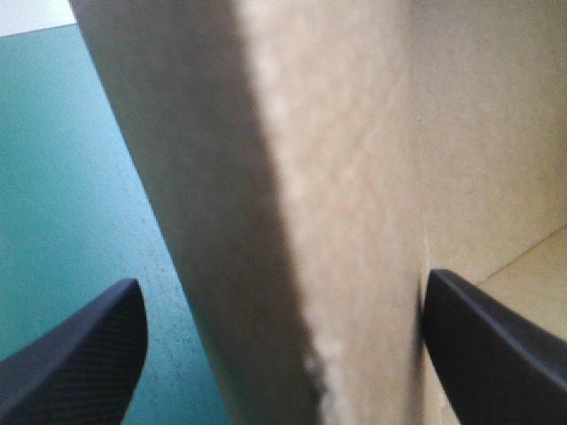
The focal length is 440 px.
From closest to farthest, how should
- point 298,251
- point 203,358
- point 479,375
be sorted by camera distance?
point 298,251 < point 479,375 < point 203,358

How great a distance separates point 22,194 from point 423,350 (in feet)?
1.328

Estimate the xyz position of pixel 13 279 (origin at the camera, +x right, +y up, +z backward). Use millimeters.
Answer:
(-229, -76, -381)

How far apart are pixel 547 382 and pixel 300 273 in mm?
41

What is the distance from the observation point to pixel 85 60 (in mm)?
486

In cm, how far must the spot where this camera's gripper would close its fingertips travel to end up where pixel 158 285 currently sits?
30.4

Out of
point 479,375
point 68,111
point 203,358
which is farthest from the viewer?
point 68,111

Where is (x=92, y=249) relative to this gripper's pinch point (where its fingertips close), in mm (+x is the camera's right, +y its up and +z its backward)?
(-172, -22, -282)

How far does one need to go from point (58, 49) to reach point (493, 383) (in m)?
0.530

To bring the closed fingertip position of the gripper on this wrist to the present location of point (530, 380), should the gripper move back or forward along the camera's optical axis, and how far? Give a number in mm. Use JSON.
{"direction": "back", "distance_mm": 47}

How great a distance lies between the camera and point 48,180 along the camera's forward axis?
16.61 inches

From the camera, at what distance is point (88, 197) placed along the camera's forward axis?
42.1 cm

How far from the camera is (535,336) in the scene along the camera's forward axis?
83 mm

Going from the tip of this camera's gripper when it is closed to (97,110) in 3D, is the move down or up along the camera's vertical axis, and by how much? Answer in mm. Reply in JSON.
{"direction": "up", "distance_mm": 116}

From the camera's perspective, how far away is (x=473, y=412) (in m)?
0.095

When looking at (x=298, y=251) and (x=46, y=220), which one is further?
(x=46, y=220)

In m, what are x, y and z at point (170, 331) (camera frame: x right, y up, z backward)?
(-0.095, -0.123, -0.383)

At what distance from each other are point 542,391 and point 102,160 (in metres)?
0.433

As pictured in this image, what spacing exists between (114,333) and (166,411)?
30.2cm

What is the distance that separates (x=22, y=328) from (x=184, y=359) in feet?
0.445

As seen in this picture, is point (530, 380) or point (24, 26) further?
point (24, 26)

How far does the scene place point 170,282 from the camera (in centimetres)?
40.0

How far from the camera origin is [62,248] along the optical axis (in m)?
0.398

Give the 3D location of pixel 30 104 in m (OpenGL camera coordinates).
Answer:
(-0.255, 0.088, -0.452)

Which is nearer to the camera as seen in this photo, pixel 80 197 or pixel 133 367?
pixel 133 367

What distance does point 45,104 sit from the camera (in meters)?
0.455

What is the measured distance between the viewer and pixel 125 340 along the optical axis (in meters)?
0.105
